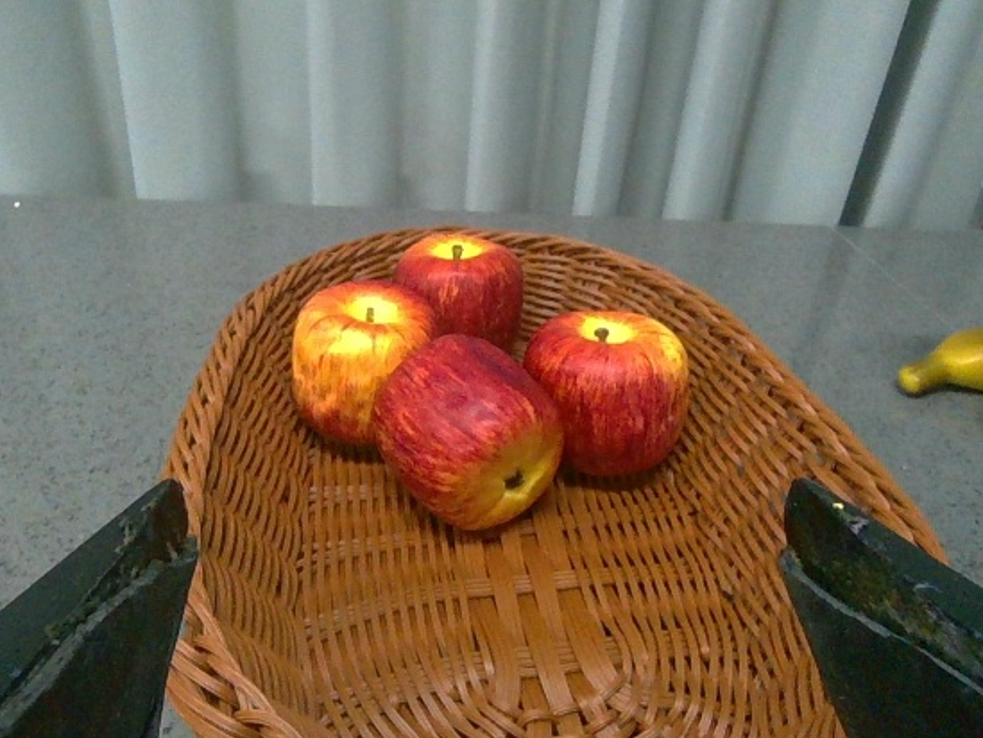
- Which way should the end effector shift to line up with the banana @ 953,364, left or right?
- Right.
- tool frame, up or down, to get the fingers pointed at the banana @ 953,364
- Down.
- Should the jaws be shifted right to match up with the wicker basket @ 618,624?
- Yes.
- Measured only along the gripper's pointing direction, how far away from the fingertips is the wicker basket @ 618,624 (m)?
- 0.090 m.
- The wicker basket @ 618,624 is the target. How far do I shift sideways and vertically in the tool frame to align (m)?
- Right: 0.065 m, down: 0.143 m.
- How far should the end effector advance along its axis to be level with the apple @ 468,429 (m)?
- 0.127 m.
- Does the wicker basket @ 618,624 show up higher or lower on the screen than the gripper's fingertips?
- Lower.
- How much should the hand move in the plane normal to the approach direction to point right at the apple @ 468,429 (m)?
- Right: 0.012 m, down: 0.085 m.
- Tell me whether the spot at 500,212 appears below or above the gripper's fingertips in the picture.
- Above.
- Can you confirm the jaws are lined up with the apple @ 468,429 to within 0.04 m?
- No.
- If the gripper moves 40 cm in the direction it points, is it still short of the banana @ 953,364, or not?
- No.
